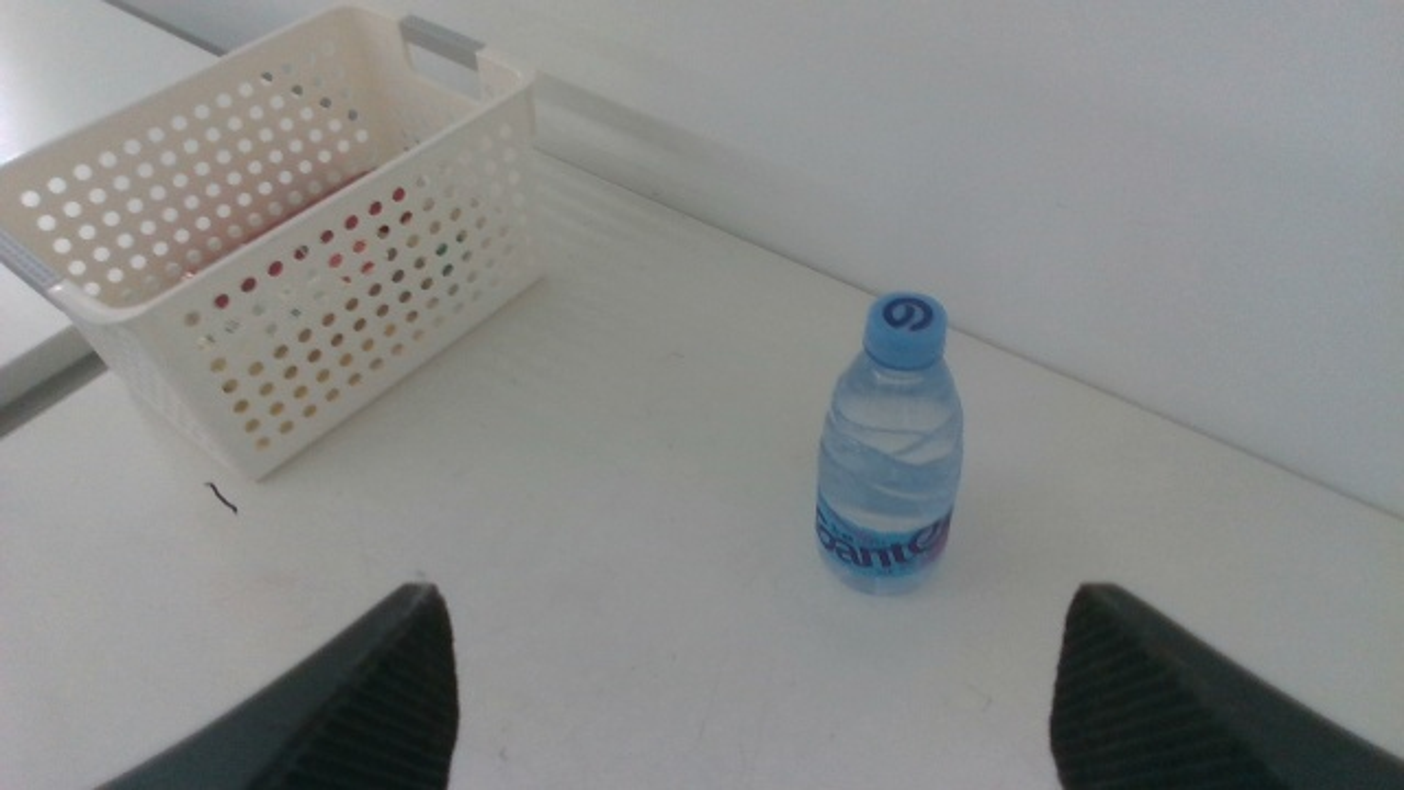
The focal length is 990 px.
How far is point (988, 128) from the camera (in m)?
0.52
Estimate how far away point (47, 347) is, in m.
0.64
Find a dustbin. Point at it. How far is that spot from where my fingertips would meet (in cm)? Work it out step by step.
Where the fingertips would meet: at (757, 659), depth ≈ 11.9 cm
Dustbin: at (288, 242), depth ≈ 47.9 cm
Forward = object depth - fingertip depth = 47.9 - 11.9 = 36.0 cm
Right of the fingertips ≈ -20.5 cm
Down from the fingertips ≈ -10.5 cm
Total distance = sqrt(forward^2 + right^2 + down^2) = sqrt(36.0^2 + (-20.5)^2 + (-10.5)^2) = 42.7 cm
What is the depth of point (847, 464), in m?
0.43
